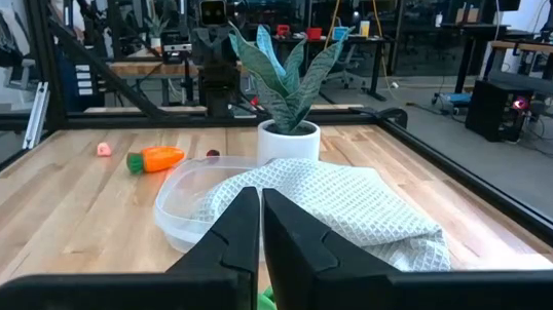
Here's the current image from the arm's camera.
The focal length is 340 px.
remaining stroke from the jaw tips to the cloth seen at 343,193: 0.235 m
required lateral move for the cloth seen at 343,193: right
